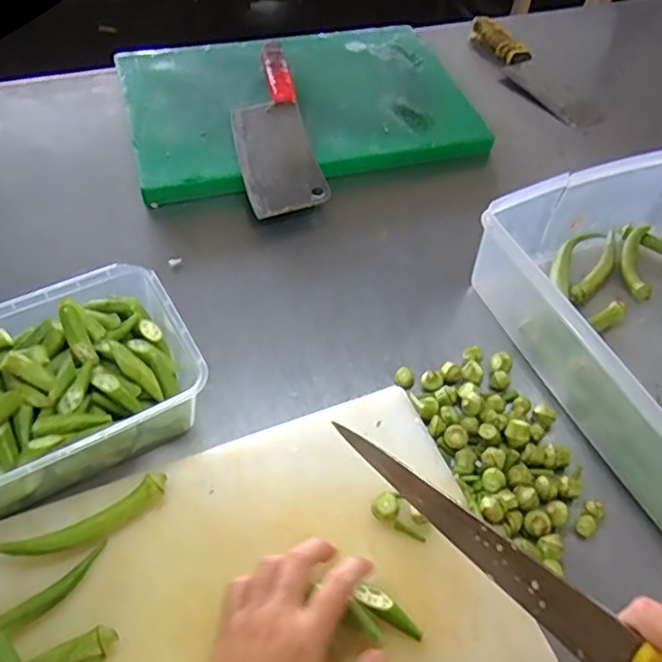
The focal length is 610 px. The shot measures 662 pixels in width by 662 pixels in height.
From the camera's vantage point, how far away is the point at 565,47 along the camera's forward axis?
46.19 inches

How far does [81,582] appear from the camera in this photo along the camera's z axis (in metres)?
0.432

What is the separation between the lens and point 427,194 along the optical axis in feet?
2.366

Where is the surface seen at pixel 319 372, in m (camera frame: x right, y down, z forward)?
(-0.011, 0.039, 0.576)

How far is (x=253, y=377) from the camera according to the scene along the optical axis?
1.868ft

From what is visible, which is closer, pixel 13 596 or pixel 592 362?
pixel 13 596

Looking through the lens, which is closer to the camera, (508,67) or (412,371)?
(412,371)

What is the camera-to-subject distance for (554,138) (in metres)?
0.845

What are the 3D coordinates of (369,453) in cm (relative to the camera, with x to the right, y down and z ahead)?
(2.7, 8.5, 42.5)

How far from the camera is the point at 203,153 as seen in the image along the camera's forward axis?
0.730m

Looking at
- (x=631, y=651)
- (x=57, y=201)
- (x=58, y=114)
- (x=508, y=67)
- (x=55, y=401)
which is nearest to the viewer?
(x=631, y=651)

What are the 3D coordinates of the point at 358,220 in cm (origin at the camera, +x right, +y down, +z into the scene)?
(3.1, -12.4, 69.1)

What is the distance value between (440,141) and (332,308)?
0.299 meters

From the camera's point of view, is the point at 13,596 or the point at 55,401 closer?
the point at 13,596

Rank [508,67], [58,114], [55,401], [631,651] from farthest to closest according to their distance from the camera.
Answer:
[508,67] > [58,114] > [55,401] > [631,651]

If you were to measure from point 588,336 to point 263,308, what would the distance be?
304mm

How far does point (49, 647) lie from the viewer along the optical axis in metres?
0.401

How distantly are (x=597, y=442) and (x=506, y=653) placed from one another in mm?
197

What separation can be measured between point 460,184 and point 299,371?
0.334 meters

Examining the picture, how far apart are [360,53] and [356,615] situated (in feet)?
2.539

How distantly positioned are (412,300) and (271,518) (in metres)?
0.275

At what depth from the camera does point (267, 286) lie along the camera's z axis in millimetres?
635

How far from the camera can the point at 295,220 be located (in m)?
0.692
